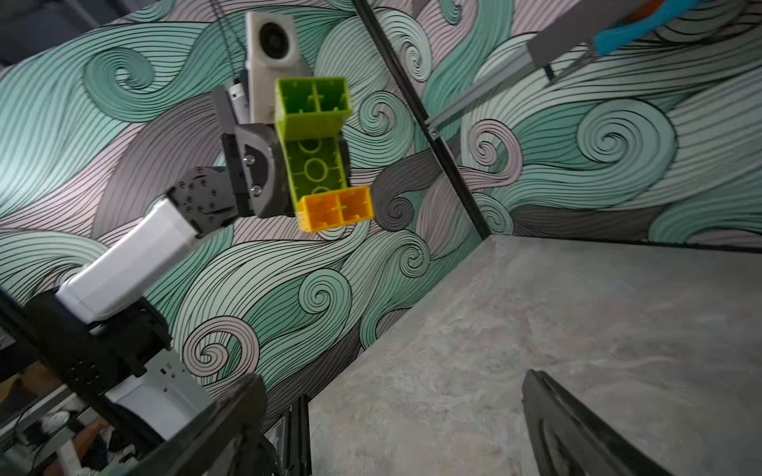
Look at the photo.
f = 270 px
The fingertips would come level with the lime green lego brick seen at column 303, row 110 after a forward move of 6.8 cm.
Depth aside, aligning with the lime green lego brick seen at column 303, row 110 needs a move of 3.9 cm to the left and 8.1 cm up.
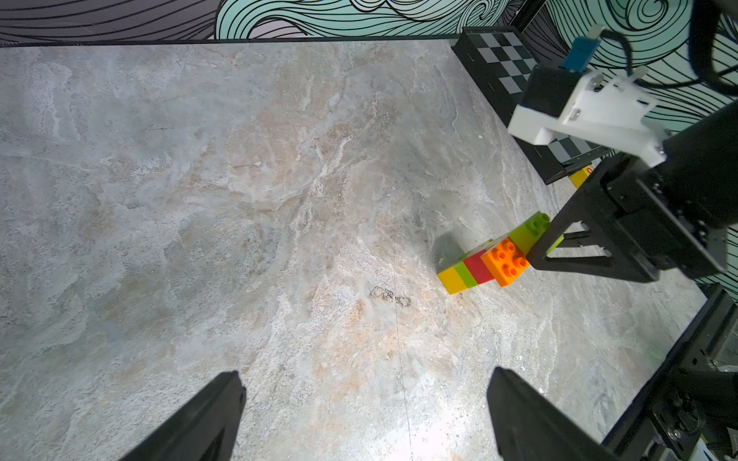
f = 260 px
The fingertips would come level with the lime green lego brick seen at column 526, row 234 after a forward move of 17.2 cm.
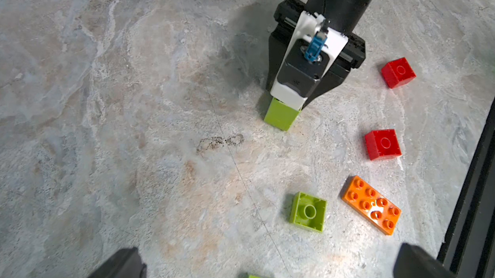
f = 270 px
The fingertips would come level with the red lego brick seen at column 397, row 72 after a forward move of 29.2 cm.
